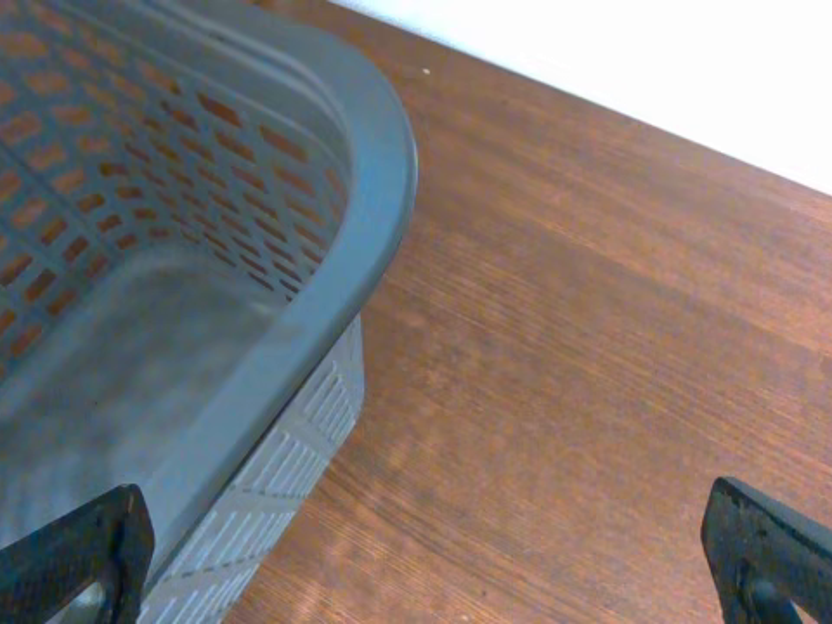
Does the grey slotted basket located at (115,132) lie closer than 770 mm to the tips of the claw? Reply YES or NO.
YES
